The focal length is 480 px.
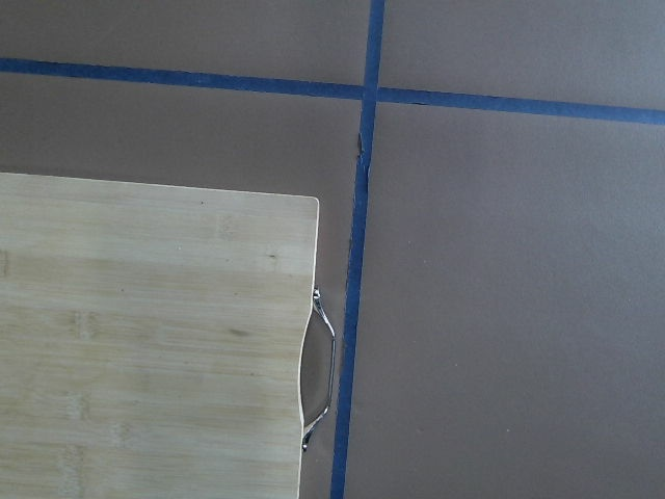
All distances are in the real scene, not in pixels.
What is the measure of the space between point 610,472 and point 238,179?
354mm

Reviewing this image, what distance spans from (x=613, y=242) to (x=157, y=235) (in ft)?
1.091

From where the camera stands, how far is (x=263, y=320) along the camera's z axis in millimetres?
341

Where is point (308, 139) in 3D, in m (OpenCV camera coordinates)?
(-0.019, -0.079, 0.351)

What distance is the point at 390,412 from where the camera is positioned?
35.6 cm

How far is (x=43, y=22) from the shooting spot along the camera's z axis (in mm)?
345

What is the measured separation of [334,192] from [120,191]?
0.497 feet

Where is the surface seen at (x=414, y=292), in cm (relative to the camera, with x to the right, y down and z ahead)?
(5.9, 3.3, 35.5)

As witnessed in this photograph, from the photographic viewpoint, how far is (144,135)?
34.8 cm

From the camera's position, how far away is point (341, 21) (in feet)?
1.146

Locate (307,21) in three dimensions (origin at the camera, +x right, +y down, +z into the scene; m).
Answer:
(-0.019, -0.165, 0.349)

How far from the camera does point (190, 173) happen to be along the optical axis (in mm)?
349

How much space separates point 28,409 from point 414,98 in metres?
0.354

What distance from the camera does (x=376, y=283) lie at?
354mm

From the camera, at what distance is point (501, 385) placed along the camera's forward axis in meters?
0.357

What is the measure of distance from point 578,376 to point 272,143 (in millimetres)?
285

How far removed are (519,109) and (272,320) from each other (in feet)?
0.775

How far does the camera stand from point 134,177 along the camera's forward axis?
349 mm
